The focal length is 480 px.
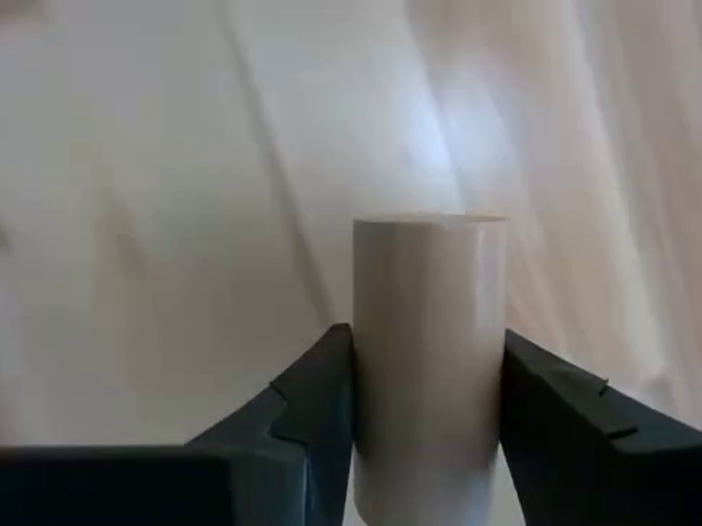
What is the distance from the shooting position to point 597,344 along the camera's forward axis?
0.132 m

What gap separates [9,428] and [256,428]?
0.115 metres

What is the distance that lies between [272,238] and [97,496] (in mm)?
97

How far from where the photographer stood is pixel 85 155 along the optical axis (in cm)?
13.0

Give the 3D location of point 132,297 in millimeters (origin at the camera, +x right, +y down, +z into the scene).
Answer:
(-59, 9, 133)

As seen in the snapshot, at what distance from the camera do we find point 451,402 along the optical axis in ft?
0.265

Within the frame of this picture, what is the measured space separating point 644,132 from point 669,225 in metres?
0.027

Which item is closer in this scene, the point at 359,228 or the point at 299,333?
the point at 359,228

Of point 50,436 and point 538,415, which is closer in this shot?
point 538,415

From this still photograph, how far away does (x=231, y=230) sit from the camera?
0.429 ft

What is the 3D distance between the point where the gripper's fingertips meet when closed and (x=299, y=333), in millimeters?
40

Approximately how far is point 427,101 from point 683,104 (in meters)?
0.072

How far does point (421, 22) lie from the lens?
12.5cm

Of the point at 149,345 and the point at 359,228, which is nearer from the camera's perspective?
the point at 359,228

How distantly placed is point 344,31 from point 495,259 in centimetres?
8.0

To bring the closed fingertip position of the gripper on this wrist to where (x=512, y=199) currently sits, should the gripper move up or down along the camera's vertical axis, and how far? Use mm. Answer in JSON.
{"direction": "up", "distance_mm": 36}

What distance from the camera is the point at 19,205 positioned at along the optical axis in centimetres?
13.1

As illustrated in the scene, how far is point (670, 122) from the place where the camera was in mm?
126

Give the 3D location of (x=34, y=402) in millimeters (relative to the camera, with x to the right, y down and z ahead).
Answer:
(-88, 39, 136)

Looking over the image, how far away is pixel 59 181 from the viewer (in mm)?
130

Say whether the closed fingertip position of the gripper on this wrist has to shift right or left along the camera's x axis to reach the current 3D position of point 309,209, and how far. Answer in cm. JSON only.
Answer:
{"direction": "left", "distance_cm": 2.9}

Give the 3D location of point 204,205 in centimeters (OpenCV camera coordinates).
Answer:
(-3.9, -1.6, 13.0)

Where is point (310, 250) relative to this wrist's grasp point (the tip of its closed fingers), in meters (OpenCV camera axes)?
(-0.028, -0.022, 0.023)

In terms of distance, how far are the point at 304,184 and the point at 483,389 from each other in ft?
0.240

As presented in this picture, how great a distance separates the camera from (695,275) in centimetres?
13.0
